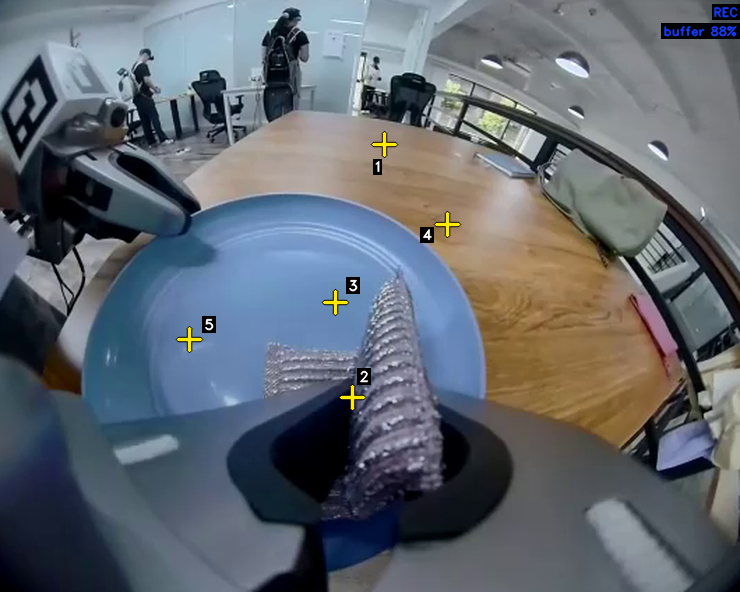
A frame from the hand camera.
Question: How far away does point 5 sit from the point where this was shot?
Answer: 0.119 m.

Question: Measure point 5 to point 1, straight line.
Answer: 0.532 m.

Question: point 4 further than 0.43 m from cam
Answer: No.

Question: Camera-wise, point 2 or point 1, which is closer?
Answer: Point 2.

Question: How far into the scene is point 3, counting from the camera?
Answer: 0.158 m.

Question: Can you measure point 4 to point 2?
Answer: 0.239 m.

